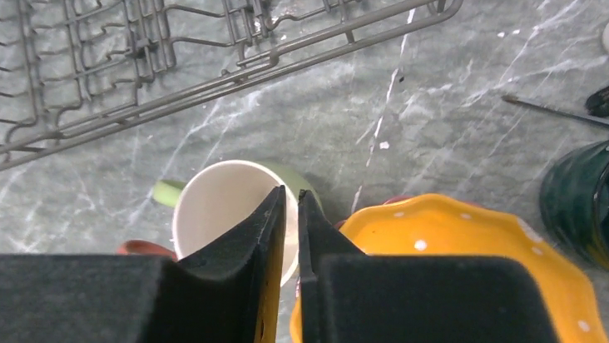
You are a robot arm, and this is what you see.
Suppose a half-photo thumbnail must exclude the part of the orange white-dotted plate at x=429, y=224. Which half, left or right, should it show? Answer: left
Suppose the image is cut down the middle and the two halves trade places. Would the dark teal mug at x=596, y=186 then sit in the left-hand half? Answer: yes
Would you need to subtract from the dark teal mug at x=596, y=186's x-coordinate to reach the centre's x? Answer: yes
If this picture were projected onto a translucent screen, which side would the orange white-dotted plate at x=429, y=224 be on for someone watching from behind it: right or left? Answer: left
